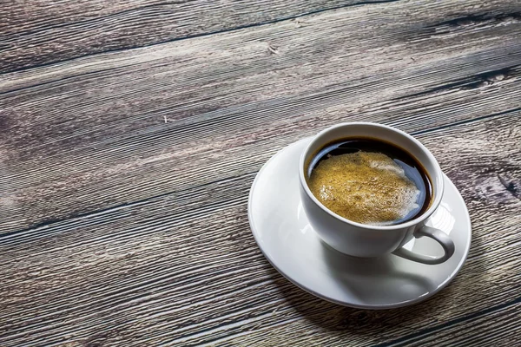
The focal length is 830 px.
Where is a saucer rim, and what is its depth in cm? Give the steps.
Position in the image: (352, 304)
Opposite edges: (247, 215), (454, 276)
Apparent size = √((454 - 247)² + (276 - 215)²) = 216 px
True size ≈ 13.8 cm
Distance = focal length · true size / apparent size = 830 · 13.8 / 216 = 53.0 cm
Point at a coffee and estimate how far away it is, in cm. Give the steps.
Position in the image: (369, 181)
Opposite edges: (307, 166), (431, 197)
Apparent size = √((431 - 307)² + (197 - 166)²) = 128 px
True size ≈ 8.4 cm
Distance = focal length · true size / apparent size = 830 · 8.4 / 128 = 54.5 cm
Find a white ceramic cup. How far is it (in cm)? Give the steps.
Position in the image: (370, 233)
Opposite edges: (314, 136), (431, 263)
Apparent size = √((431 - 314)² + (263 - 136)²) = 173 px
True size ≈ 10.8 cm
Distance = focal length · true size / apparent size = 830 · 10.8 / 173 = 51.8 cm
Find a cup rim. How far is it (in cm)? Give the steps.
Position in the image: (366, 225)
Opposite edges: (300, 160), (441, 194)
Apparent size = √((441 - 300)² + (194 - 160)²) = 145 px
True size ≈ 9.0 cm
Distance = focal length · true size / apparent size = 830 · 9.0 / 145 = 51.5 cm
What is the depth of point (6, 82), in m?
0.695
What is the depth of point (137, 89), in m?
0.697
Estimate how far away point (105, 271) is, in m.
0.561
